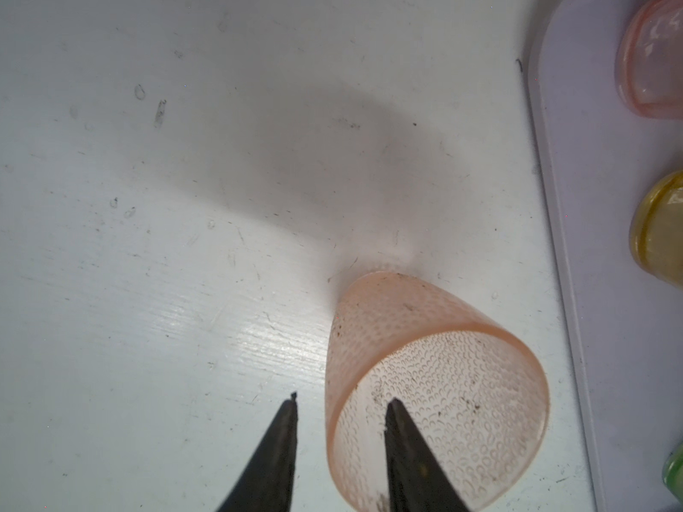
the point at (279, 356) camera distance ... 16.5 centimeters
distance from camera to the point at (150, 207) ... 13.5 centimeters
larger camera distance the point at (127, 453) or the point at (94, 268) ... the point at (127, 453)
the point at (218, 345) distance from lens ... 15.9 centimeters
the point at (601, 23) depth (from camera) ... 13.6 centimeters
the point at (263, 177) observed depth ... 13.8 centimeters
